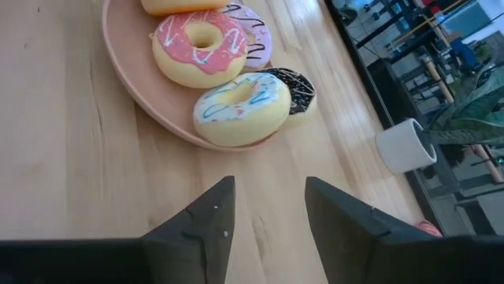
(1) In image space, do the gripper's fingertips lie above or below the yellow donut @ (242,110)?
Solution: below
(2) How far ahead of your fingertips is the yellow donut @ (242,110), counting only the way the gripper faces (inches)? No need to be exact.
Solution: 3 inches
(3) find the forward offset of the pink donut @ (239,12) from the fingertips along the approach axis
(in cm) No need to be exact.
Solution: 21 centimeters
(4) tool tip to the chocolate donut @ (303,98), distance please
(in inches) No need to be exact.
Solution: 7 inches
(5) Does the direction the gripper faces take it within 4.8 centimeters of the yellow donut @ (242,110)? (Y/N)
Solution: Y
